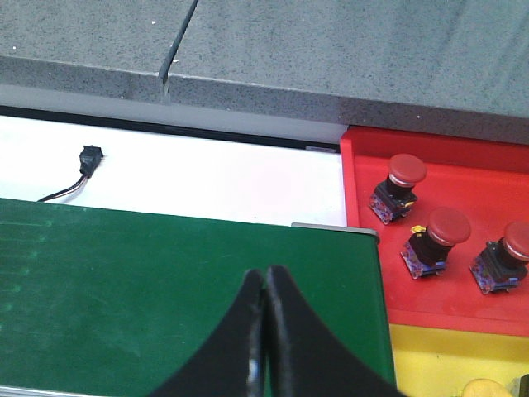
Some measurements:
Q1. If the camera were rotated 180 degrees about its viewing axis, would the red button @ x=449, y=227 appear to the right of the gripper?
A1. no

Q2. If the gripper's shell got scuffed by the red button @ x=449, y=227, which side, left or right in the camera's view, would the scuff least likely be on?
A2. left

